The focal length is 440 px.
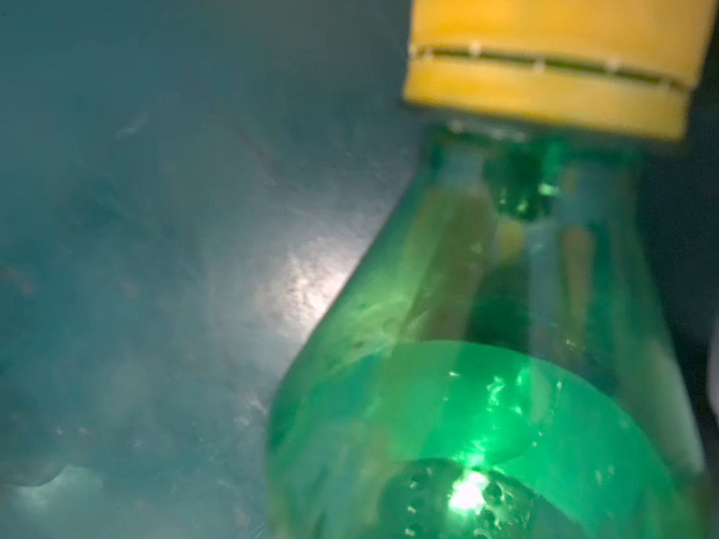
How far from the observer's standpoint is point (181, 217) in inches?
4.83

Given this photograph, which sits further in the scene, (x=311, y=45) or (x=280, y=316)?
(x=280, y=316)

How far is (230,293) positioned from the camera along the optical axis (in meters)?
0.124

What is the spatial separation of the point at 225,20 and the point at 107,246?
0.227 ft

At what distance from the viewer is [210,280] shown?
0.411ft

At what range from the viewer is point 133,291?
0.454 ft

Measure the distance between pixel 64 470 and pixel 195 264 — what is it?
0.369 ft

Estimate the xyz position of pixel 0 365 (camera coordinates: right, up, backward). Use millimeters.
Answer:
(-121, -32, -177)

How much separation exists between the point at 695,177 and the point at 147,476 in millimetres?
180

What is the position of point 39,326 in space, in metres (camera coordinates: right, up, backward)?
(-0.099, -0.018, -0.161)

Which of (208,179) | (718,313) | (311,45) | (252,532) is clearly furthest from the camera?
(252,532)

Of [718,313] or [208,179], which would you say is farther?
[208,179]

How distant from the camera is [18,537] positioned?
0.709ft

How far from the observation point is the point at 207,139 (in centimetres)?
11.2

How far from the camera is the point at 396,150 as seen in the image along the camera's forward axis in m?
0.093

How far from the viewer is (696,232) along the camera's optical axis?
7.2cm

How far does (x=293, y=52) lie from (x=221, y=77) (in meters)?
0.019
